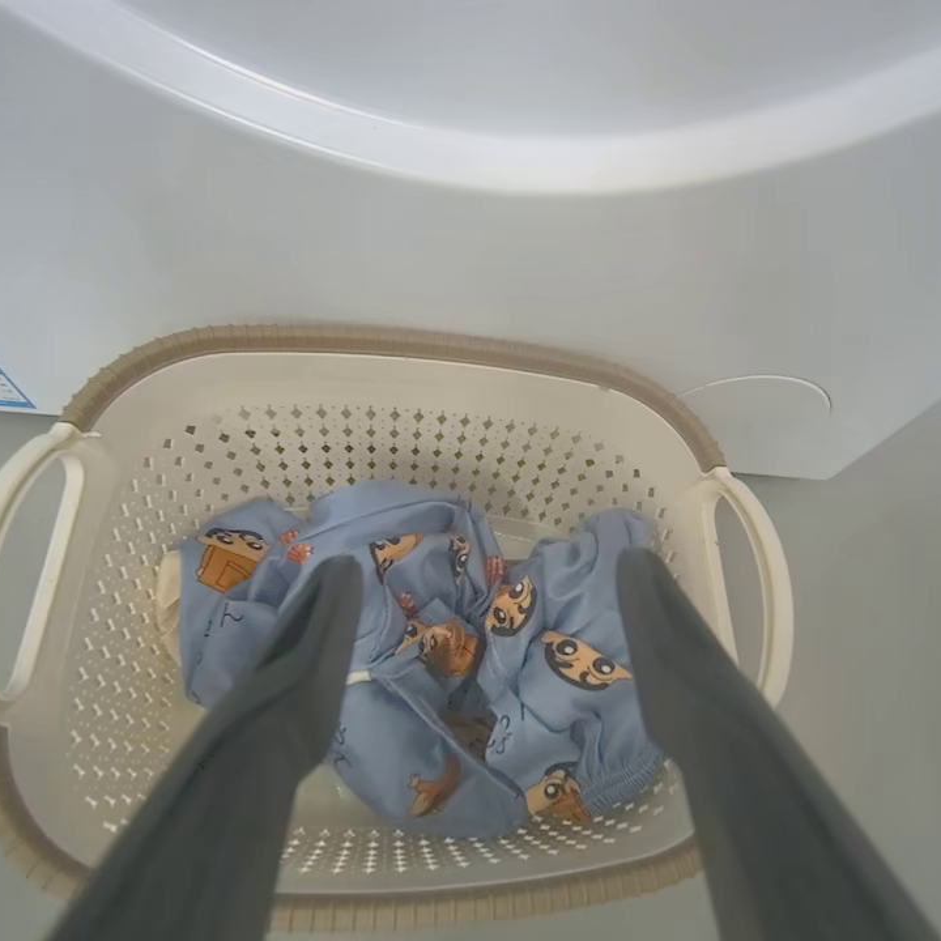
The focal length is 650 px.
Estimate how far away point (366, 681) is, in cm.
27.0
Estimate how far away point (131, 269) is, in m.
0.257
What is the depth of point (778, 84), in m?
0.208
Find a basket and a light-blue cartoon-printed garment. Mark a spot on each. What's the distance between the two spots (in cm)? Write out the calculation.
Basket: pixel (237, 413), depth ≈ 30.8 cm
Light-blue cartoon-printed garment: pixel (492, 733), depth ≈ 27.5 cm
Gap in the image plane ≈ 18.4 cm
Depth gap = 30.8 - 27.5 = 3.3 cm
Straight-line distance = √(gap in the image plane² + depth gap²) = √(18.4² + 3.3²) = 18.7 cm
